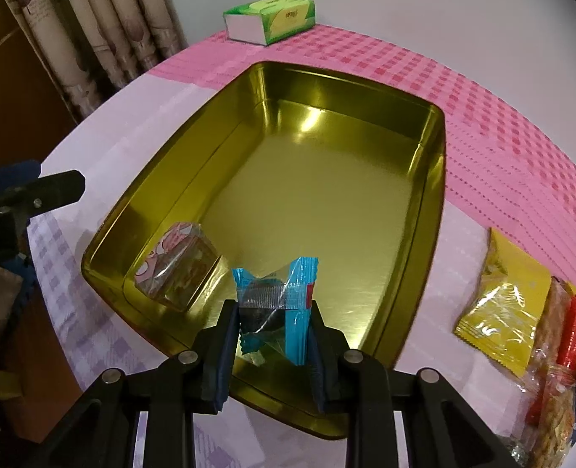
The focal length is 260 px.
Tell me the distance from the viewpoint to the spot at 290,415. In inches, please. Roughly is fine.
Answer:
About 4 inches from the camera.
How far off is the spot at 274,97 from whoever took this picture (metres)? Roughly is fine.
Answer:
Estimated at 0.24 metres.
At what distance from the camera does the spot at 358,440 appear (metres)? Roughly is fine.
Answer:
The spot at 358,440 sits about 0.04 metres away.
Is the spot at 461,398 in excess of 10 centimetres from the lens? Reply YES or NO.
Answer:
NO
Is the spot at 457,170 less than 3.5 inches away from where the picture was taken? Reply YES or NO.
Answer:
NO
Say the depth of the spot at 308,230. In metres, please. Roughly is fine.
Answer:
The depth is 0.18 metres.
